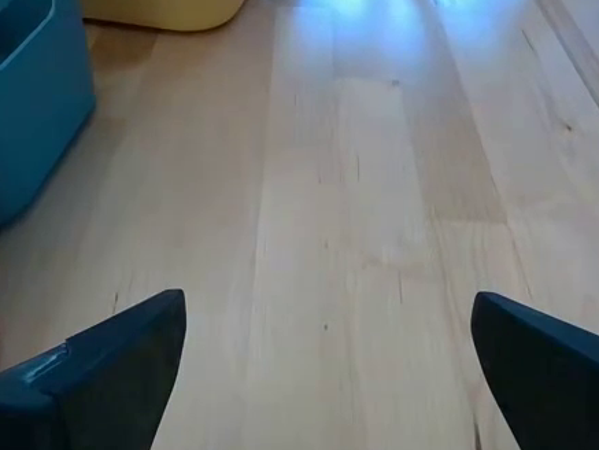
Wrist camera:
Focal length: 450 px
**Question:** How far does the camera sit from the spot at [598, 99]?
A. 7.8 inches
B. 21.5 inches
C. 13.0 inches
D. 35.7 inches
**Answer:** C

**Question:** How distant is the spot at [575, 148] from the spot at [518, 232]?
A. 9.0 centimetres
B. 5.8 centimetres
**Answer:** A

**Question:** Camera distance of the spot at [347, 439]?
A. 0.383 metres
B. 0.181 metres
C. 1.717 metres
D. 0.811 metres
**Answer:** B

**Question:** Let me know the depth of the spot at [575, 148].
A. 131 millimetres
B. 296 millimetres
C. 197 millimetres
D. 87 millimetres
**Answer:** B

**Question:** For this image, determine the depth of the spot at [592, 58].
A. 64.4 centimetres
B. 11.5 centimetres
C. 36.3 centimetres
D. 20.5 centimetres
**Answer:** C

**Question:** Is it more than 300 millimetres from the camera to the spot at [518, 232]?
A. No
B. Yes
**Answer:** A

